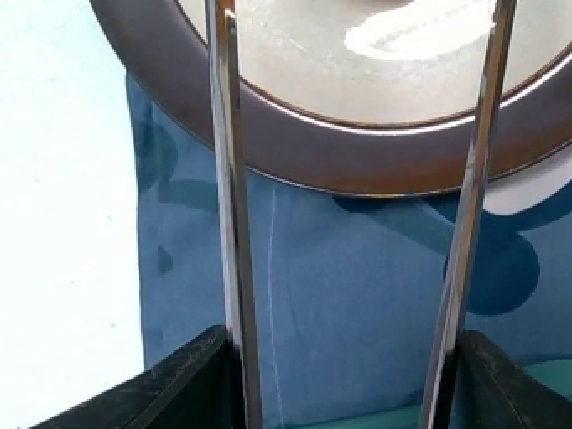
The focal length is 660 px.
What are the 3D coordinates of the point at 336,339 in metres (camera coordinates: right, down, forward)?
(0.020, 0.049, 0.254)

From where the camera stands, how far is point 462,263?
23.6cm

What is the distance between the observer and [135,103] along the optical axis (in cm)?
27.6

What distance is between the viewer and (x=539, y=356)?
234 mm

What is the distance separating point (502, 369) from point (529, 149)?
124 millimetres

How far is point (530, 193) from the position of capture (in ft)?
0.753

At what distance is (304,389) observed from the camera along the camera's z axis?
25.9 centimetres

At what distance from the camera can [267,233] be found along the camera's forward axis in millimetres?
260

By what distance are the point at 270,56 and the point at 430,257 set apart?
0.094 meters

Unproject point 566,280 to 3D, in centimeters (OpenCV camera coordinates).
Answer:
(10.2, 2.4, 23.0)

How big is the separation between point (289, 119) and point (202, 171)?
0.046m

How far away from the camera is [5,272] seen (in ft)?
0.976

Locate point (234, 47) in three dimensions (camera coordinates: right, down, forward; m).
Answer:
(-0.018, -0.060, 0.249)

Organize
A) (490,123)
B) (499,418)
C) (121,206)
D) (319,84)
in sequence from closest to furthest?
(499,418)
(490,123)
(319,84)
(121,206)

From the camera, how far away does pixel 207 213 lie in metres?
0.267

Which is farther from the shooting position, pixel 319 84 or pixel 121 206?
pixel 121 206

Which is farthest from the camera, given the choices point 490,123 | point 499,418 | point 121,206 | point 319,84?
point 121,206

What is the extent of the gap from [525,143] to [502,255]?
43 millimetres

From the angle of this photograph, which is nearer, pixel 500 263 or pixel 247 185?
pixel 500 263

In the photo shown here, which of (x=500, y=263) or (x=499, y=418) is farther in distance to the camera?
(x=500, y=263)

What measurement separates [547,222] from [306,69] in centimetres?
10.4

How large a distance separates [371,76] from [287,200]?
0.056 meters

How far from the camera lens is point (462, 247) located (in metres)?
0.235
